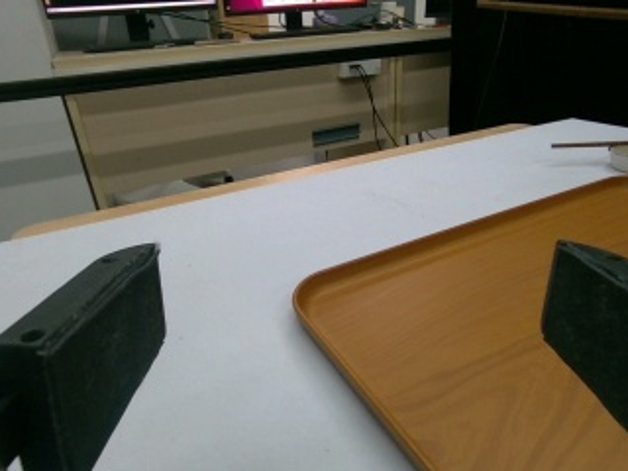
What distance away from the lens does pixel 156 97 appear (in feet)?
4.310

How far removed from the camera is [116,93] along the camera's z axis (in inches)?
49.72

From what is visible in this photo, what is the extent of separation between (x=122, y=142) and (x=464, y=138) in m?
1.061

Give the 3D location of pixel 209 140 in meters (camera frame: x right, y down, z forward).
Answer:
(-0.356, -0.322, 1.438)

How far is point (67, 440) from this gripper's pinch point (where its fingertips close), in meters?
0.073

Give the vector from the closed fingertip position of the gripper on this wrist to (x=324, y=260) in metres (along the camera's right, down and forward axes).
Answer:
(0.000, 0.011, 0.216)

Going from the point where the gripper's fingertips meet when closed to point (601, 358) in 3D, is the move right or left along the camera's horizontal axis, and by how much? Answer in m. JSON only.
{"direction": "right", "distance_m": 0.047}

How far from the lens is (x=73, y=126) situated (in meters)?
1.243

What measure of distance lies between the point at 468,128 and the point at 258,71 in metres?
0.844

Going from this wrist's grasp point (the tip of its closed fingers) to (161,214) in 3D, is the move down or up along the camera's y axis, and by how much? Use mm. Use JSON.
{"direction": "up", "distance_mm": 28}

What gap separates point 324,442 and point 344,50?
3.936 ft

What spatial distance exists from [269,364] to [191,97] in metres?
1.291

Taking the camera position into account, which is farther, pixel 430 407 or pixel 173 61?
pixel 173 61

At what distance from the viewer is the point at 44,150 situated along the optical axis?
120.8 centimetres

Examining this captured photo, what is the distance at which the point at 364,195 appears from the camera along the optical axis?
0.443 meters

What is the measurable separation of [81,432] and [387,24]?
6.456 feet

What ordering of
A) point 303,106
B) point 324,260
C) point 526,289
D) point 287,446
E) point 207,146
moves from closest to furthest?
point 287,446
point 526,289
point 324,260
point 207,146
point 303,106

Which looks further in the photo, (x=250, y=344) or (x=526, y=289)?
(x=526, y=289)

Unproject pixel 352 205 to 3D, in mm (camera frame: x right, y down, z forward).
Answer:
(38, -30, 424)

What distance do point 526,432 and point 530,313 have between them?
3.49 inches

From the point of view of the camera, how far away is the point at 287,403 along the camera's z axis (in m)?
0.207

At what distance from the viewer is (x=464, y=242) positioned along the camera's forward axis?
0.333 metres

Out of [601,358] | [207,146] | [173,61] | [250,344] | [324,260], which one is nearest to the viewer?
[601,358]

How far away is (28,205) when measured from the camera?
1237 millimetres

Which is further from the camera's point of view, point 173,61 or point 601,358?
point 173,61

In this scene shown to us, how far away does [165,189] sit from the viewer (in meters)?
1.445

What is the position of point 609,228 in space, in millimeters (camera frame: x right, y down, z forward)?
(234, -5, 338)
